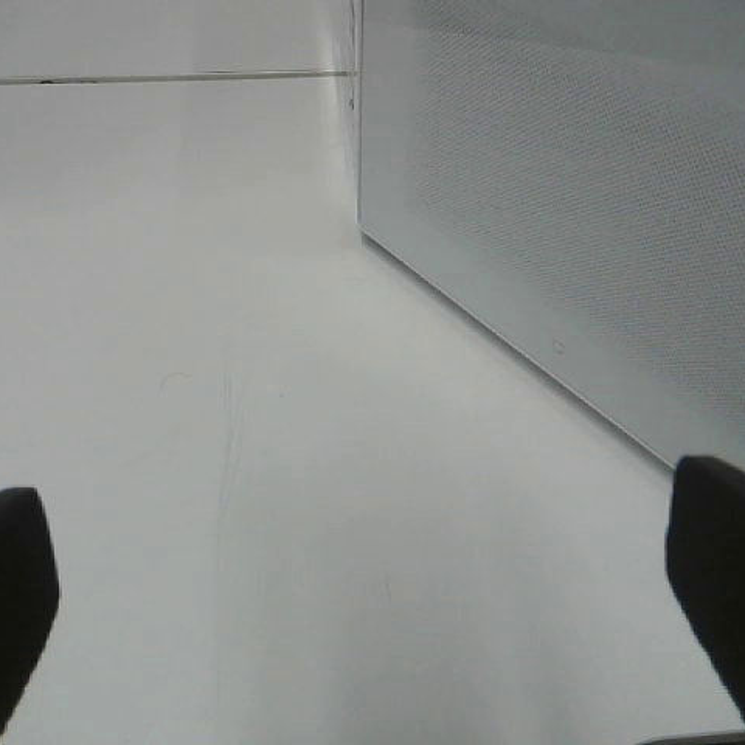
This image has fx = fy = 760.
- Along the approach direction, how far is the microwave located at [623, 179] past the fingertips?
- 251mm.
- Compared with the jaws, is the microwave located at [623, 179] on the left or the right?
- Right.
